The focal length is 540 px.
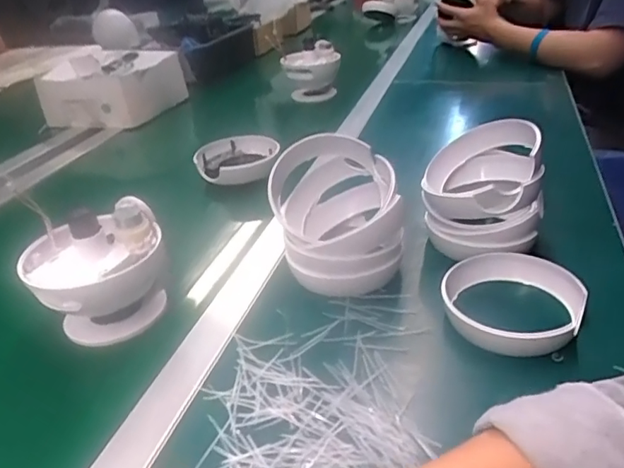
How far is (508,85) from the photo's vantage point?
1.090m

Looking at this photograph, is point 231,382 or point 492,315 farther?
point 492,315

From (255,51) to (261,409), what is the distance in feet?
3.409

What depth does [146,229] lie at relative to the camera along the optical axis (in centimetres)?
49.0

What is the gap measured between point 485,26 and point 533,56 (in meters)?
0.137

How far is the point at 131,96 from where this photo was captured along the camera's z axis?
94.2cm

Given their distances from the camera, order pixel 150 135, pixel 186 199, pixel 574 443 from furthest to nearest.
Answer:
pixel 186 199 > pixel 150 135 > pixel 574 443

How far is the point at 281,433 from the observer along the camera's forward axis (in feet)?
1.232

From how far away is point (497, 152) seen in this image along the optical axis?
575 millimetres

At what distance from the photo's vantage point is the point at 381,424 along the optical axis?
376 mm

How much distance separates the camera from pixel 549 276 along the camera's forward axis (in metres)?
0.479

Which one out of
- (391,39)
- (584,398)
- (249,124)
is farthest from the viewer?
(391,39)

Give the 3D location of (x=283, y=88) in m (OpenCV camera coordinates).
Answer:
(-0.072, -0.373, 1.383)

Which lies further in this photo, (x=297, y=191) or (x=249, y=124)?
(x=249, y=124)

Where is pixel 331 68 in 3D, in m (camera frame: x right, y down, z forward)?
(0.037, -0.305, 0.991)

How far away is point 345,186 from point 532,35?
86.5 cm

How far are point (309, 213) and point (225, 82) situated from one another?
2.986 feet

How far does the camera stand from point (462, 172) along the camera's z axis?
0.599 metres

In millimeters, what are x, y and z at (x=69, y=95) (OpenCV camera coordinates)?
(-410, -234, 930)

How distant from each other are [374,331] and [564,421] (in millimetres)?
207

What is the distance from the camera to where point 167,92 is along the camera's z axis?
0.991 m

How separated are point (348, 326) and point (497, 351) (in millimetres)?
126

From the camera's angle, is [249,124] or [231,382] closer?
[231,382]
